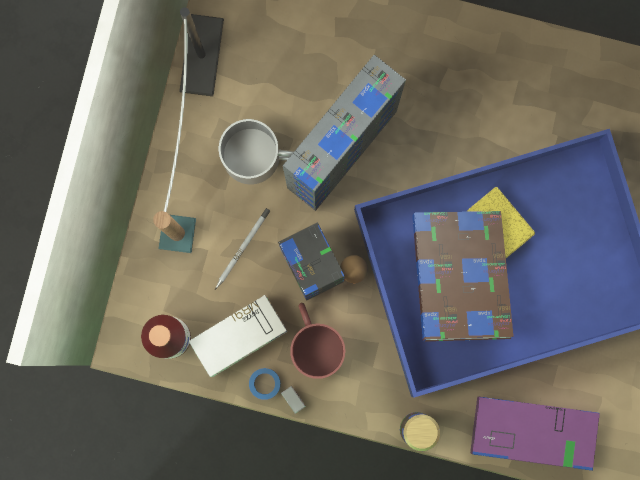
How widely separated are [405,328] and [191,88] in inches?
19.49

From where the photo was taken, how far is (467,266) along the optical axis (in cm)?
252.9

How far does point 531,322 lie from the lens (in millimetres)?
2606

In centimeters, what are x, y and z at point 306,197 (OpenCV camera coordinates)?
(-2.0, -6.3, 251.1)

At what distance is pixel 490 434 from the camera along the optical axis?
8.387 ft

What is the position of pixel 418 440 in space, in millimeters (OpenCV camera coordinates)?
(143, 290, 2463)

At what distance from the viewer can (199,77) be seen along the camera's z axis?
2.622m

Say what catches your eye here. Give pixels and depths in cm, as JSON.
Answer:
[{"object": "pen", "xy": [243, 247], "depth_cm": 260.9}, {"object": "can", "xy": [419, 431], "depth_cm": 246.4}]

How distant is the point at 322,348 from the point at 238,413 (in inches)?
35.11

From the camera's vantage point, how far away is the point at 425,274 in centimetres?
251.6

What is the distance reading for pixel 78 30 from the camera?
351.6cm

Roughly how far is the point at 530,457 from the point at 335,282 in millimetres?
401

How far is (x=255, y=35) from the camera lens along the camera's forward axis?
264.2 centimetres

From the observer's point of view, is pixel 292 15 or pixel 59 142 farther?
pixel 59 142

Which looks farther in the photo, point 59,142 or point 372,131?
point 59,142

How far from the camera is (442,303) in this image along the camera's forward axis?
2.506m

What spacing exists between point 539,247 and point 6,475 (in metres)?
1.365
